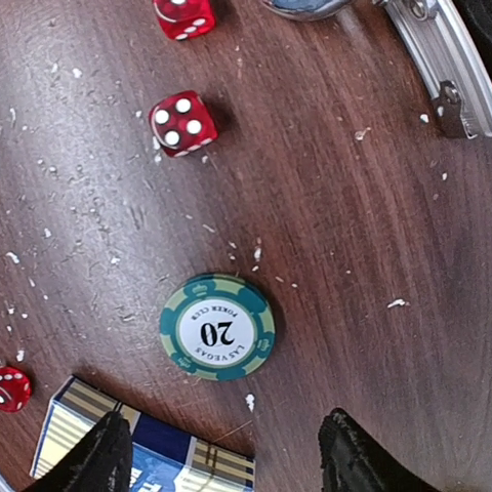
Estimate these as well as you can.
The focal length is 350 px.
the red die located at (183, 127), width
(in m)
0.016 m
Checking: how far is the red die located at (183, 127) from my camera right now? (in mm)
93 mm
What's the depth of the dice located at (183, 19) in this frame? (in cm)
8.6 cm
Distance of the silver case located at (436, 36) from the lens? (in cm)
7.3 cm
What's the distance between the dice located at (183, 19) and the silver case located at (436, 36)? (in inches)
2.9 in
